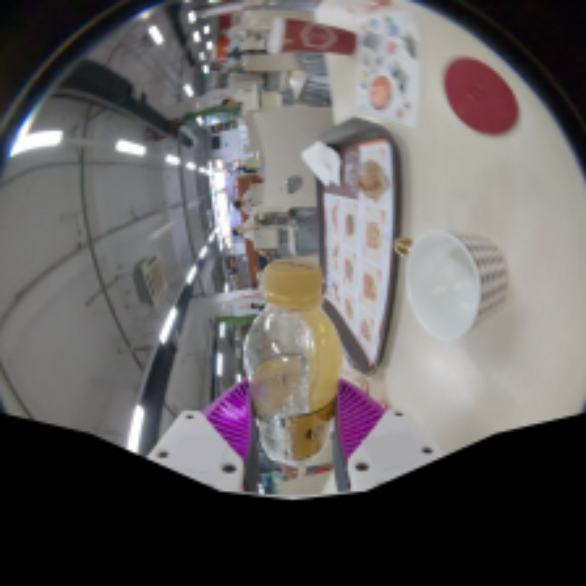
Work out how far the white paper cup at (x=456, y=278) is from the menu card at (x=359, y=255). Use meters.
0.214 m

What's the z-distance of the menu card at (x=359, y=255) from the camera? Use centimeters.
36.7 cm

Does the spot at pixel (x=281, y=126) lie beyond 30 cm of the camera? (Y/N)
Y

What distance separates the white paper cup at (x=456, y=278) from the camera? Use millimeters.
160 mm

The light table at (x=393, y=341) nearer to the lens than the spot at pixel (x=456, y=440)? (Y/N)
N

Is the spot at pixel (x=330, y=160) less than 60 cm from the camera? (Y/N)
Y

